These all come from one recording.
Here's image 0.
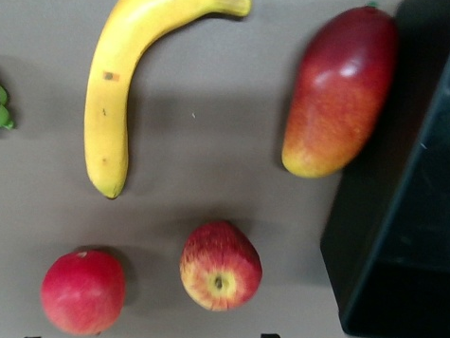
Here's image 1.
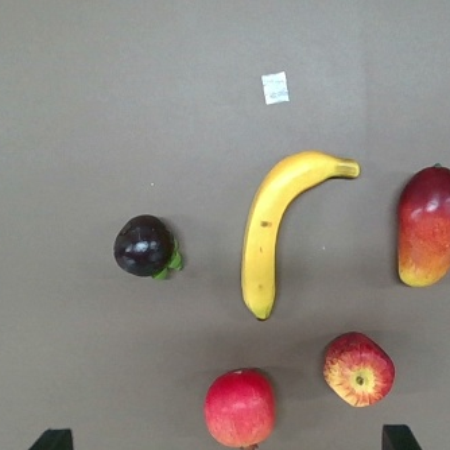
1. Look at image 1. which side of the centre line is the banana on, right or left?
Right.
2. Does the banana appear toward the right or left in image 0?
Left.
